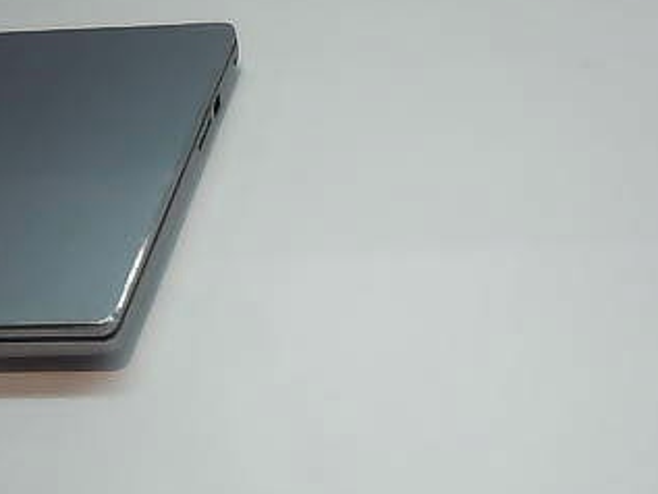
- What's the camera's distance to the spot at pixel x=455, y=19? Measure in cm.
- 49.5 centimeters
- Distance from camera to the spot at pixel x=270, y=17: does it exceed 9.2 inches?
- yes
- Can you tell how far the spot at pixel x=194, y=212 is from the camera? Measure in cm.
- 37.3 centimeters
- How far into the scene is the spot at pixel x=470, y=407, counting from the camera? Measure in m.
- 0.273 meters
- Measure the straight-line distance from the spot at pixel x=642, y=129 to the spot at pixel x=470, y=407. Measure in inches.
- 6.8 inches
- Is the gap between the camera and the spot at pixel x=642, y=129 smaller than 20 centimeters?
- no
